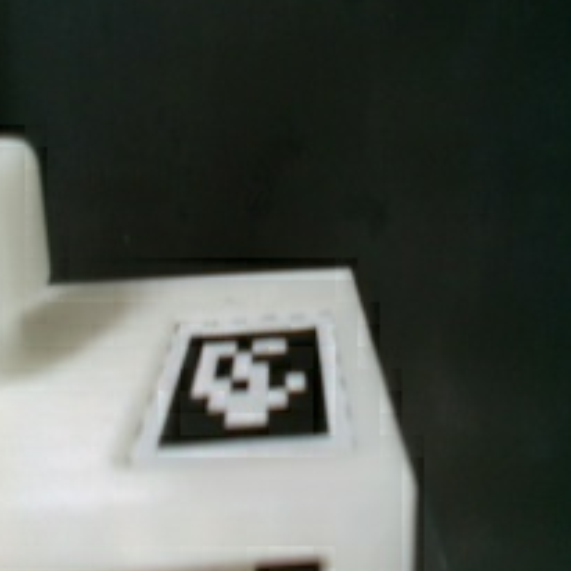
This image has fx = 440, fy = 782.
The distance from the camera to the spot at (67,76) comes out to 12cm.
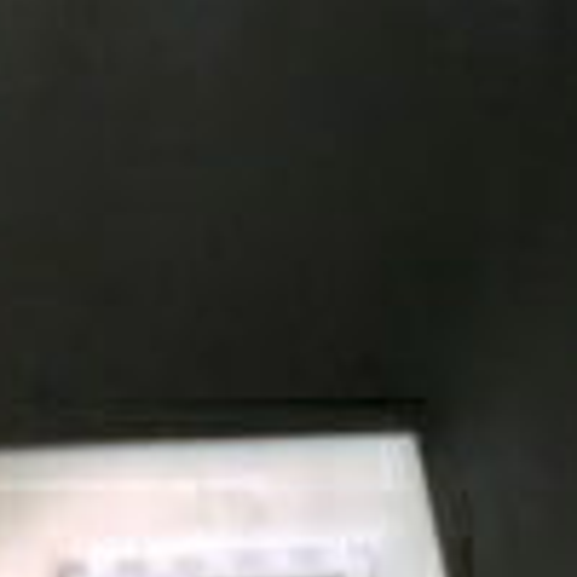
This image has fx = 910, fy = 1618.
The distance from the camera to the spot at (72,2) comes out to 10cm.
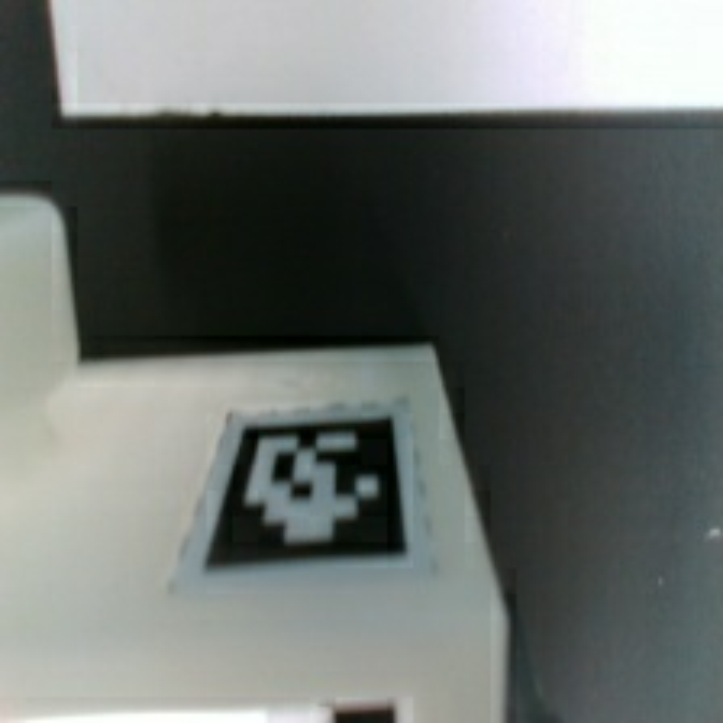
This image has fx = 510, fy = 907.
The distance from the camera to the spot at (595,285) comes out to 8cm.
